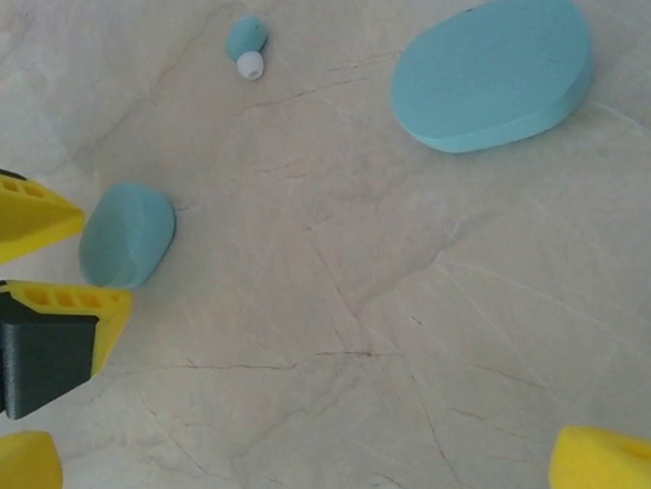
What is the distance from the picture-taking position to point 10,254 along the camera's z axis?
25.2 cm

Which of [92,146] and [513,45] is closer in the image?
[513,45]

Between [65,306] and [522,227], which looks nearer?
[522,227]

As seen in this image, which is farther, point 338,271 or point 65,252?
point 65,252

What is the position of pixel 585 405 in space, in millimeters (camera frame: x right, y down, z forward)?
(79, 49, 156)

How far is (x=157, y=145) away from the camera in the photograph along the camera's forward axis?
0.274 m

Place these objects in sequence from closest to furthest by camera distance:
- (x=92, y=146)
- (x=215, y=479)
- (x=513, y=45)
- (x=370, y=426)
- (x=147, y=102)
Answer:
(x=513, y=45), (x=370, y=426), (x=215, y=479), (x=147, y=102), (x=92, y=146)

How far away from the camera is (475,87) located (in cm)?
15.7

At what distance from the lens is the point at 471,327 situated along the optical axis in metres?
0.177

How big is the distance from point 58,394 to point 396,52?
200mm

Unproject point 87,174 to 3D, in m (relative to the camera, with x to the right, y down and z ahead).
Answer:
(-0.148, -0.043, 0.308)

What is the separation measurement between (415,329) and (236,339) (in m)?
0.087

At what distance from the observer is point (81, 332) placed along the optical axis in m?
0.205

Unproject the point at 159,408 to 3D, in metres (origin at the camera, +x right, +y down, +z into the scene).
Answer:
(-0.086, 0.085, 0.254)

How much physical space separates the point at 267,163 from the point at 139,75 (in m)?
0.115

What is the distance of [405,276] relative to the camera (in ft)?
0.627

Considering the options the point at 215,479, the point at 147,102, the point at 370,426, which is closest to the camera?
the point at 370,426

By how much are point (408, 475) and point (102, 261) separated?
0.597ft

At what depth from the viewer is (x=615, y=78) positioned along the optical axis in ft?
0.531

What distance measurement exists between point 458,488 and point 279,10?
0.213 m

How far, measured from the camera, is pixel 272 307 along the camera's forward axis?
222mm

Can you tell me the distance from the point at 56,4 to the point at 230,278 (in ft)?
0.847

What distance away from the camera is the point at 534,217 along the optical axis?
0.557ft
